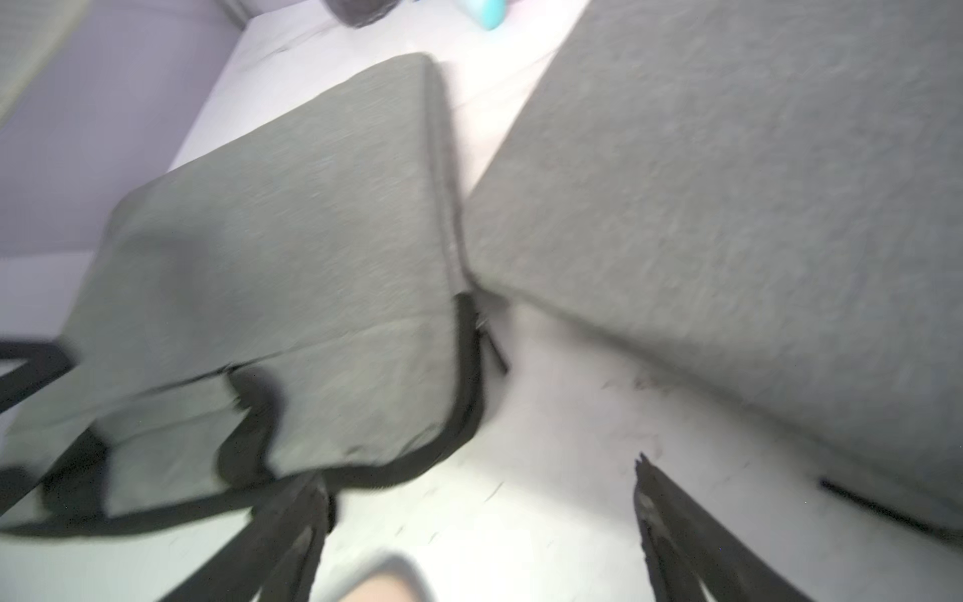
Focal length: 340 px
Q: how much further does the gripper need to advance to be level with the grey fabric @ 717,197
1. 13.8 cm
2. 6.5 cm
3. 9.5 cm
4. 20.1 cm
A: 3
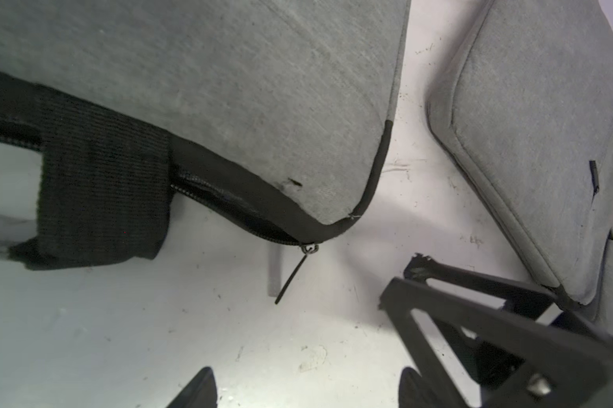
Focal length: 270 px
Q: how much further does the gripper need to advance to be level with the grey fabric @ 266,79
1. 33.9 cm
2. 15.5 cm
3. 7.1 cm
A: 3
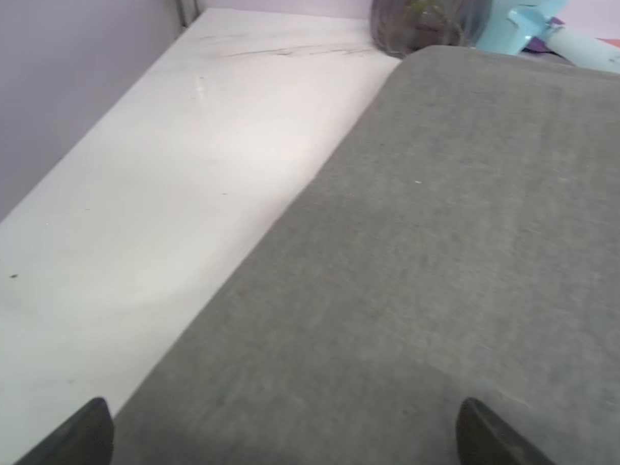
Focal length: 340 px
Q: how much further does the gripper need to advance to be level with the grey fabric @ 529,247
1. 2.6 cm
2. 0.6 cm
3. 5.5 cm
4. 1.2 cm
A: 3
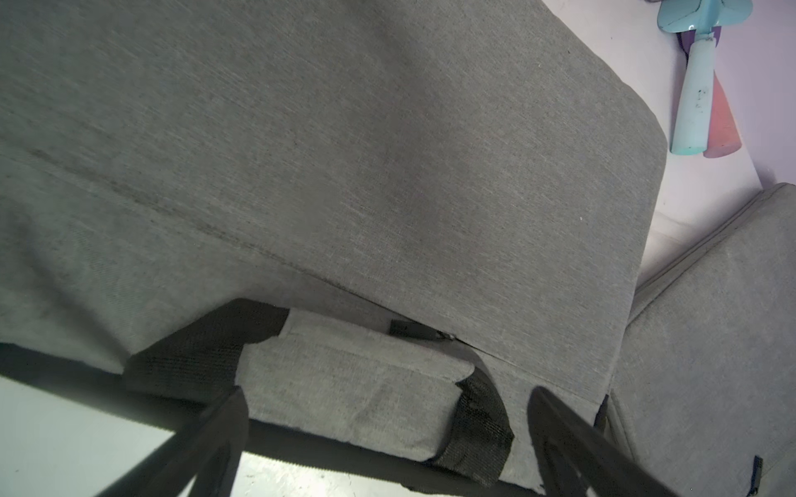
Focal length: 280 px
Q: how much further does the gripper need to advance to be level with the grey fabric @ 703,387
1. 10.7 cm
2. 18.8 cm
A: 1
